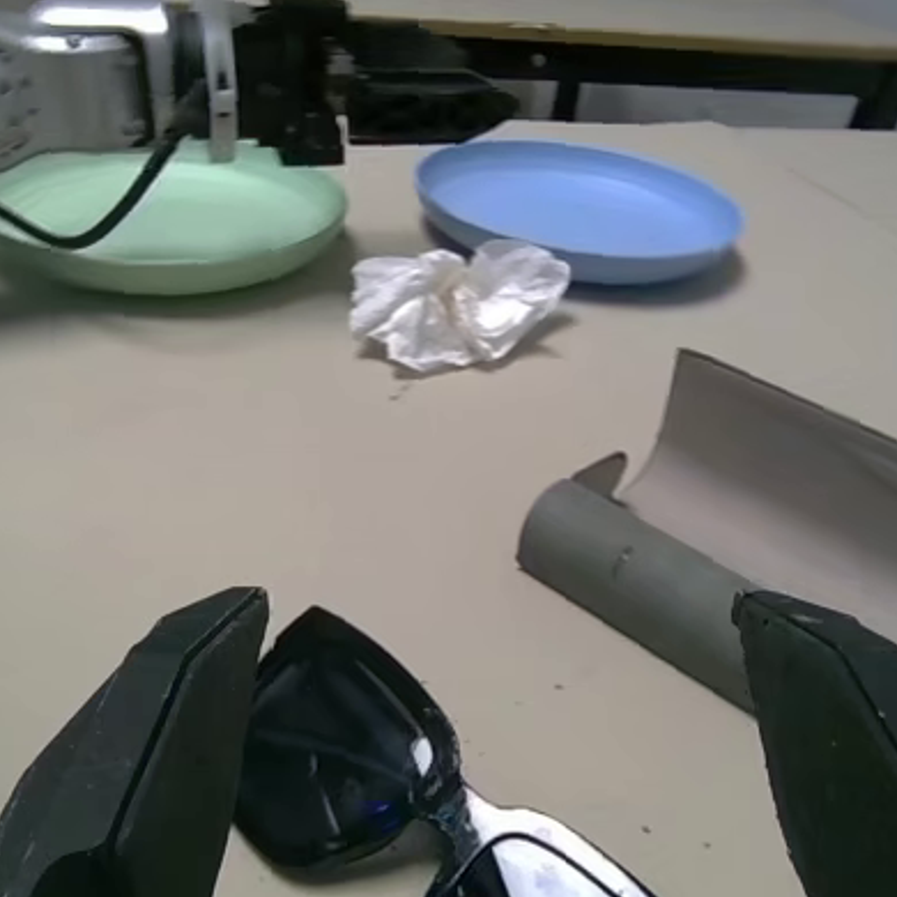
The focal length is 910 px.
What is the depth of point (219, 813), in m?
0.103
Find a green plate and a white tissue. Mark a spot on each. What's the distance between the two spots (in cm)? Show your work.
Green plate: pixel (217, 226), depth ~ 47.3 cm
White tissue: pixel (435, 311), depth ~ 39.2 cm
Offset in the image plane ~ 13.0 cm
Depth offset = 47.3 - 39.2 = 8.1 cm
Total distance = sqrt(offset in the image plane**2 + depth offset**2) = sqrt(13.0**2 + 8.1**2) = 15.3 cm
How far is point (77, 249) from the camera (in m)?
0.413
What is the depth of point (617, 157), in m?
0.596
